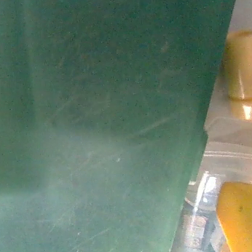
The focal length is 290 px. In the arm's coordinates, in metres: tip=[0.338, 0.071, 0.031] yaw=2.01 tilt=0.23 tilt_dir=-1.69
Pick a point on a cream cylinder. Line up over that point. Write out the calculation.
Cream cylinder: at (244, 65)
Spot straight below the gripper: (94, 194)
Gap right in the picture ≈ 0.044 m
Gap up in the picture ≈ 0.041 m
Picture right, in the arm's axes = (cos(yaw), sin(yaw)) = (cos(2.01), sin(2.01)) = (-0.425, 0.905)
Picture up, in the arm's axes = (-sin(yaw), cos(yaw)) = (-0.905, -0.425)
Move = gap right · picture right + gap up · picture up = 0.044 · (-0.425, 0.905) + 0.041 · (-0.905, -0.425) = (-0.056, 0.022) m
Goal = tip + move = (0.338, 0.071) + (-0.056, 0.022) = (0.282, 0.093) m
Distance to move = √((-0.056)² + 0.022²) = 0.060 m
Lined up to begin with (within 0.02 m)? 0.060 ≥ 0.02, so no
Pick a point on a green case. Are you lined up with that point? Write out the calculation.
Green case: at (100, 54)
Spot straight below the gripper: (94, 194)
Gap right in the picture ≈ 0.001 m
Gap up in the picture ≈ 0.046 m
Picture right, in the arm's axes = (cos(yaw), sin(yaw)) = (cos(2.01), sin(2.01)) = (-0.425, 0.905)
Picture up, in the arm's axes = (-sin(yaw), cos(yaw)) = (-0.905, -0.425)
Move = gap right · picture right + gap up · picture up = 0.001 · (-0.425, 0.905) + 0.046 · (-0.905, -0.425) = (-0.042, -0.019) m
Goal = tip + move = (0.338, 0.071) + (-0.042, -0.019) = (0.296, 0.052) m
Distance to move = √((-0.042)² + (-0.019)²) = 0.046 m
Lined up (within 0.02 m)? 0.046 ≥ 0.02, so no
